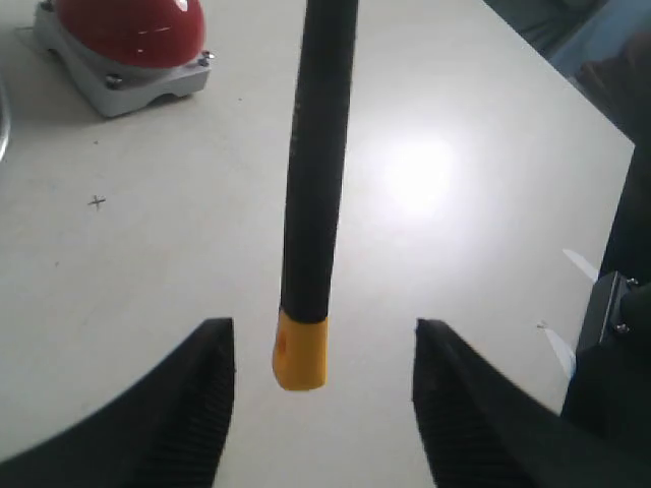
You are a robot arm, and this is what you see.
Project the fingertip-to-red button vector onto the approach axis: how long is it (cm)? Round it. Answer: 22 cm
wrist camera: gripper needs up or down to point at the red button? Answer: Up
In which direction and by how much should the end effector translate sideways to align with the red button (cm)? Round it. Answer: 11 cm left
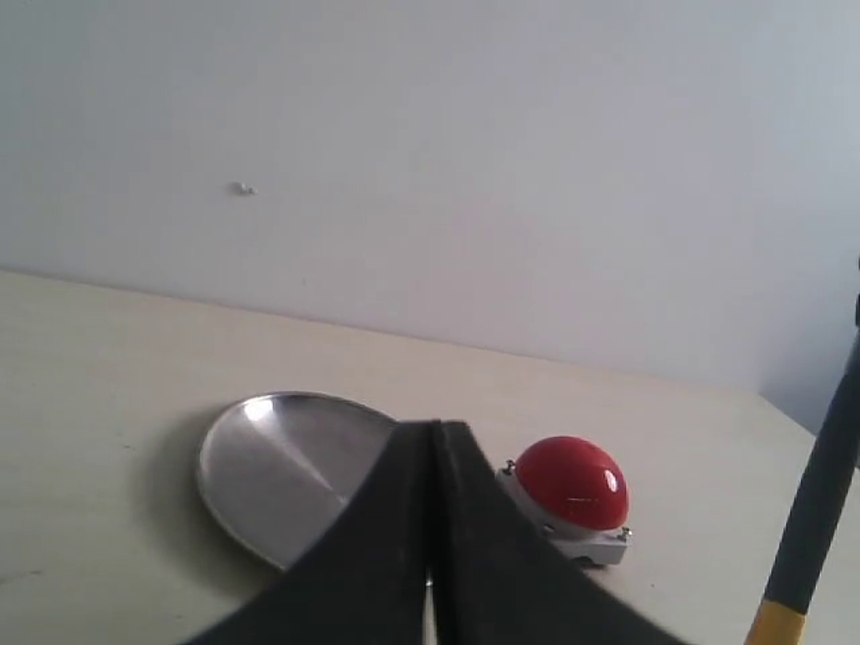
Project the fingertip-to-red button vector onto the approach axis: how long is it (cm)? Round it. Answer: 32 cm
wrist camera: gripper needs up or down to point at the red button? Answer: Down
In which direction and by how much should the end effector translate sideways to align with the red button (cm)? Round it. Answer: 10 cm right
